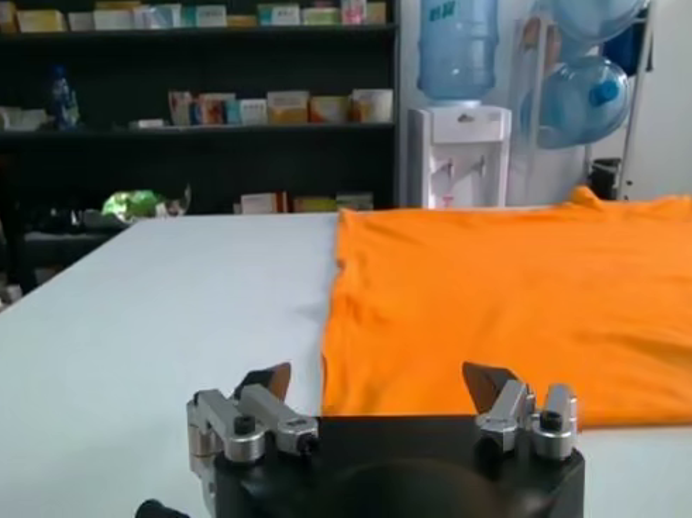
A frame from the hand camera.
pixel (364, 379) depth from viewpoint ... 0.29 m
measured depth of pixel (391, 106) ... 1.58 m
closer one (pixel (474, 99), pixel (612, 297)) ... pixel (612, 297)
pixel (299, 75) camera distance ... 1.78 m
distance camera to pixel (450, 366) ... 0.30 m
